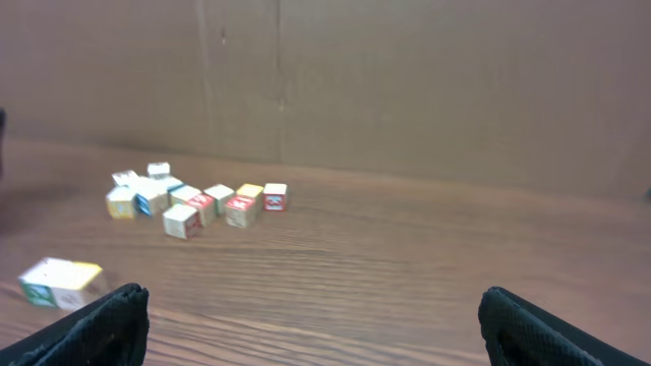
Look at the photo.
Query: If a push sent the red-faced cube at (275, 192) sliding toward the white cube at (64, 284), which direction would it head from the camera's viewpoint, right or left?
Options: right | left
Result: left
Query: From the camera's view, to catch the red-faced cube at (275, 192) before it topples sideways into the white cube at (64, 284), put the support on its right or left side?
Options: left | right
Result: left
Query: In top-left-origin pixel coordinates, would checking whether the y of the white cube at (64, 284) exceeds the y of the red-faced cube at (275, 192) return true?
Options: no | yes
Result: yes
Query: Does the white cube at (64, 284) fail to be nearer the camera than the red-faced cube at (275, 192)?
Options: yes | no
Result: no
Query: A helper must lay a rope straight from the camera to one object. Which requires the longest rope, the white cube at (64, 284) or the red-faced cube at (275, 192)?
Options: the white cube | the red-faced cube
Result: the red-faced cube
